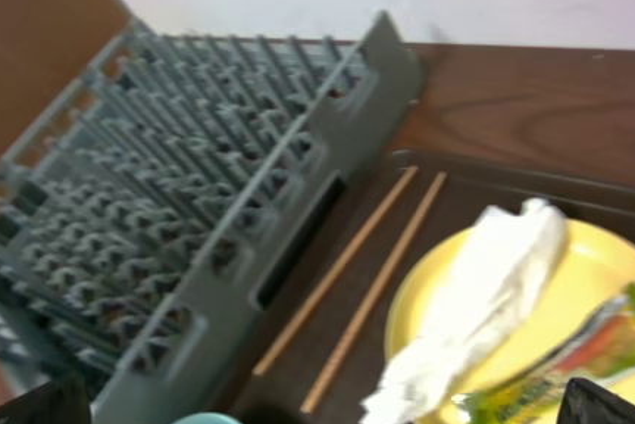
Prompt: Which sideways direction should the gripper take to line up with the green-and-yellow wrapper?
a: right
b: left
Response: a

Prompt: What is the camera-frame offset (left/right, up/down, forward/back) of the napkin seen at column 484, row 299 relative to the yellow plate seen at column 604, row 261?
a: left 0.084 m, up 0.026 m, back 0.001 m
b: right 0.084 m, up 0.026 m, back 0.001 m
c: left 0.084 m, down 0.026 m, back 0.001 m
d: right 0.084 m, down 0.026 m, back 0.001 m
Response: c

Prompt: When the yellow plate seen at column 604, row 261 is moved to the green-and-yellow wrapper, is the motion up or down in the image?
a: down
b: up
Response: a

